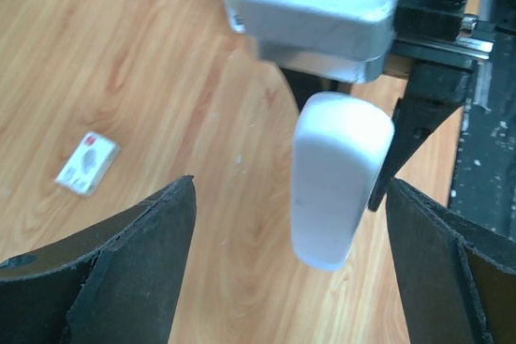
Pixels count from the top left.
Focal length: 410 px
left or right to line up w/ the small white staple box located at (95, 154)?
Pretty sure it's left.
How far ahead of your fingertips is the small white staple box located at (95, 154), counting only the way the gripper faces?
14.5 centimetres along the approach axis.
